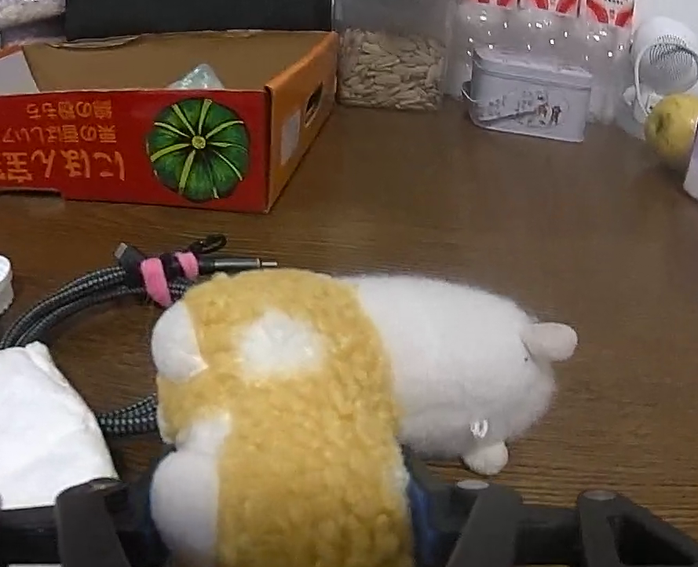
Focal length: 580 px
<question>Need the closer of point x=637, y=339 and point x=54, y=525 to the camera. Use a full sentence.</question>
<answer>Of point x=637, y=339 and point x=54, y=525, the one in front from the camera's view is point x=54, y=525.</answer>
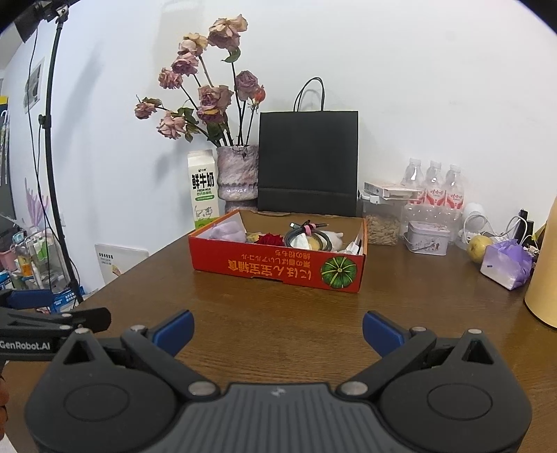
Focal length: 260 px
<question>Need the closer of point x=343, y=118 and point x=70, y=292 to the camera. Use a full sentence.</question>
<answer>Of point x=343, y=118 and point x=70, y=292, the one in front from the camera's view is point x=343, y=118.</answer>
